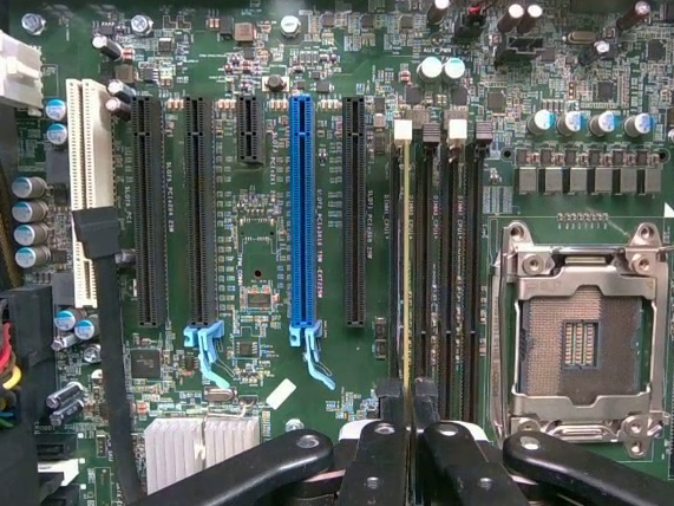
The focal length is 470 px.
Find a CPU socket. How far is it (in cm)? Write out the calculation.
Position in the image: (584, 338)
Endpoints: (490, 340), (666, 340)
Apparent span = 666 - 490 = 176 px
Real span ≈ 7.7 cm
Distance = focal length · real span / apparent span = 470 · 7.7 / 176 = 20.6 cm
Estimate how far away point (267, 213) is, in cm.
19.2
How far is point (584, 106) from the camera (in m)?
0.193
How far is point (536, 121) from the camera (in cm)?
18.5
